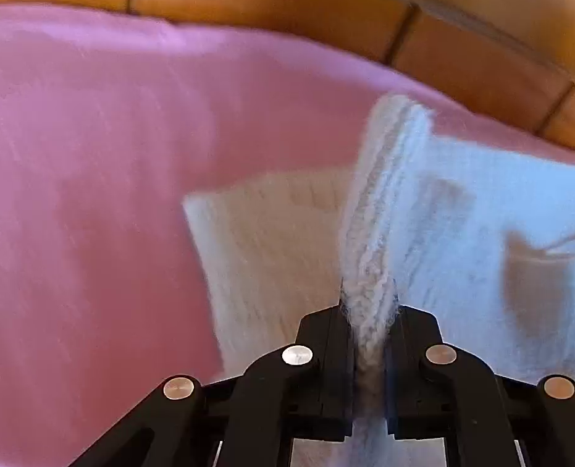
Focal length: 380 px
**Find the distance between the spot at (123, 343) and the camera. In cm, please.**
It's about 19.3cm away.

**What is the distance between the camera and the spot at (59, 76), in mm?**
298mm.

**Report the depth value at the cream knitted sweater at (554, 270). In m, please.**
It's 0.145m away.

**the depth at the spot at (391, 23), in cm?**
Its depth is about 45.9cm.

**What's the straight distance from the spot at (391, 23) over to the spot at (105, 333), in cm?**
About 50.1cm, straight-line.

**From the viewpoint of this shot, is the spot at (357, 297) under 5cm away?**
No.

